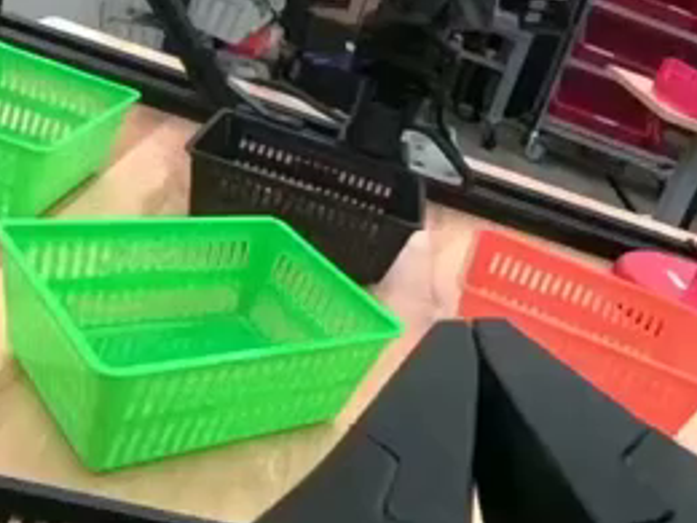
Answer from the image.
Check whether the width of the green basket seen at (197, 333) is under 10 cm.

Nope

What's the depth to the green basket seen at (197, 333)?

About 435 mm

